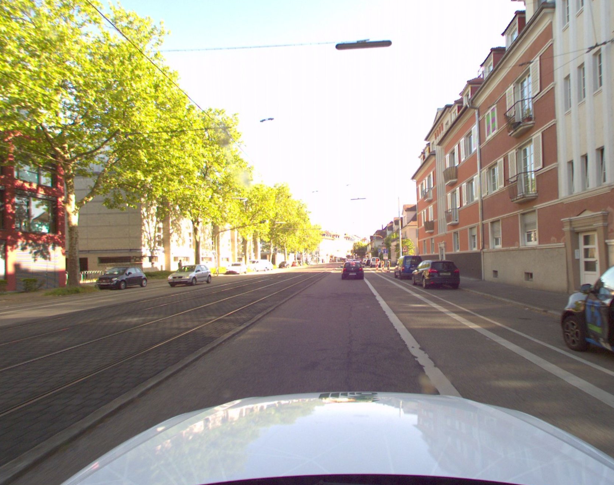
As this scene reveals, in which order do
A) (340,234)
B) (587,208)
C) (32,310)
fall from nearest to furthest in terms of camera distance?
1. (587,208)
2. (32,310)
3. (340,234)

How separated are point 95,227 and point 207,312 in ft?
108

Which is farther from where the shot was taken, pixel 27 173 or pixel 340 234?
pixel 340 234

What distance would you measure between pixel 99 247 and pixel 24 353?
115 ft

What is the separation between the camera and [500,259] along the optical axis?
18.3 m

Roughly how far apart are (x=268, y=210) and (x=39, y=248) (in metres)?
28.0

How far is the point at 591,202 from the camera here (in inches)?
438

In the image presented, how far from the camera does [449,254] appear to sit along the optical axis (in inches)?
1111

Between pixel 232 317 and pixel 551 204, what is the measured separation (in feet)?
42.2

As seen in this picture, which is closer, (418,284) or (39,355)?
(39,355)

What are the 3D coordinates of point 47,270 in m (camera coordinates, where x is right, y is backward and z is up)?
(-17.34, -26.25, -1.94)

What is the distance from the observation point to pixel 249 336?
7.33 meters

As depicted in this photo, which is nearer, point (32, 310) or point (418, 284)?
point (32, 310)

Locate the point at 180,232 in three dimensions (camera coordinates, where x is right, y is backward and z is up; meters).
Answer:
(-14.96, -45.36, 1.16)

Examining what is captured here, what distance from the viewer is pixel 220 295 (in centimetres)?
1559

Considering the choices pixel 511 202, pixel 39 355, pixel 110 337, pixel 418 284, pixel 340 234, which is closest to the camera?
pixel 39 355

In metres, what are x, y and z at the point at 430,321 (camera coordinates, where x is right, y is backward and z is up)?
(3.04, -8.40, -1.90)

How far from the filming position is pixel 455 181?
2597 cm

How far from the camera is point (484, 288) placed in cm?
1615

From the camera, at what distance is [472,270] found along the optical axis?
22.7m

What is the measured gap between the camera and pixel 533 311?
9830 millimetres

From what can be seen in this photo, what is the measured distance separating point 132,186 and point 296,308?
17.9m

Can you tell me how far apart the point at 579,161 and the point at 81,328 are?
51.2 ft
